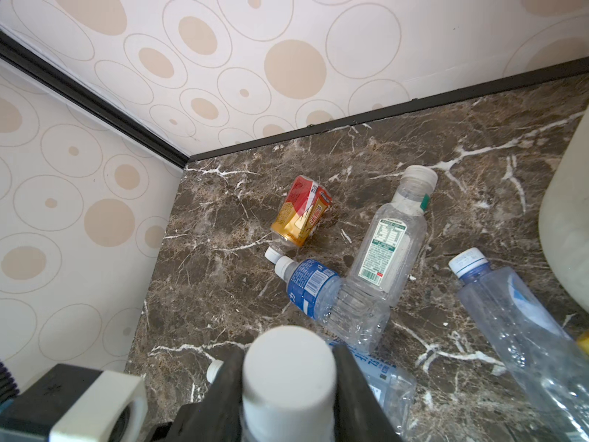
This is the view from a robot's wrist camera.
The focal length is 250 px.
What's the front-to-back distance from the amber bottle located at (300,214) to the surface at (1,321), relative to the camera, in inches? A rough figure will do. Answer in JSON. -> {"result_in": 2}
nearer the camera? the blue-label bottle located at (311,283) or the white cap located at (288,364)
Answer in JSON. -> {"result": "white cap"}
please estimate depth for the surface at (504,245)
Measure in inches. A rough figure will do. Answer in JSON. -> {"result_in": 11}
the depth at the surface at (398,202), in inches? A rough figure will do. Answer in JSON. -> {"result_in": 12}
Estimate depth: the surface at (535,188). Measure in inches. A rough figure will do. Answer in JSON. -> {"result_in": 11}
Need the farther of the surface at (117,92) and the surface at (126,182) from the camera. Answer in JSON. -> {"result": "surface at (126,182)"}
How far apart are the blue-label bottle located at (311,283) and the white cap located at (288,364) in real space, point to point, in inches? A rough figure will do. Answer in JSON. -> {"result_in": 9}
